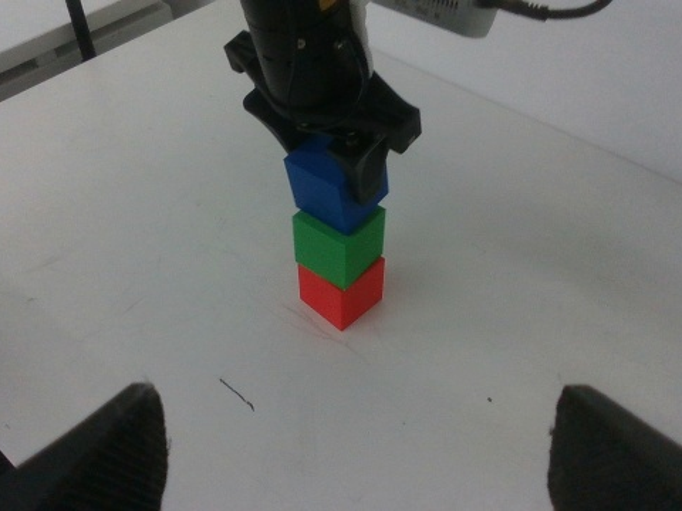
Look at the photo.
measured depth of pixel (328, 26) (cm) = 31.7
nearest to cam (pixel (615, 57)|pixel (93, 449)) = pixel (93, 449)
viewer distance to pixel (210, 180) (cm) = 63.8
